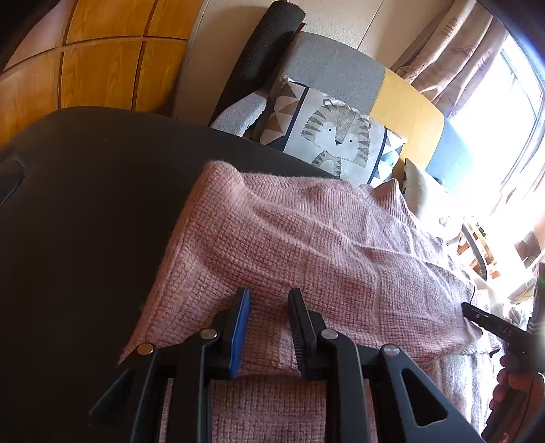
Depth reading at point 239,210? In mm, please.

About 153 millimetres

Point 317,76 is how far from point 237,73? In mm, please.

About 316 millimetres

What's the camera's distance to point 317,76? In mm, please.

About 588 millimetres

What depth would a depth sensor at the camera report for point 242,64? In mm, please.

About 617 millimetres

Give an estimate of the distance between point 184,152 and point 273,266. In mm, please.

About 190 millimetres

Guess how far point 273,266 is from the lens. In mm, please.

About 135 millimetres

